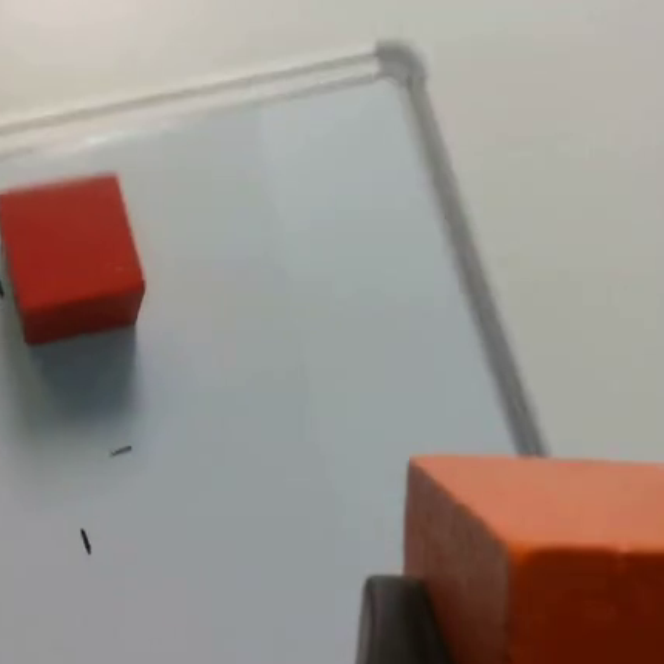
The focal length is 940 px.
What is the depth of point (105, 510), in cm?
40.7
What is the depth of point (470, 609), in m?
0.09
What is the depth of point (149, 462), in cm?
41.5
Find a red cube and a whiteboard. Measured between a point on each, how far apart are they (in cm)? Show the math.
Red cube: pixel (67, 243), depth ≈ 36.9 cm
Whiteboard: pixel (308, 348), depth ≈ 44.0 cm
Offset across the image ≈ 10.5 cm
Depth offset = 44.0 − 36.9 = 7.1 cm
Total distance = √(offset across the image² + depth offset²) = √(10.5² + 7.1²) = 12.7 cm
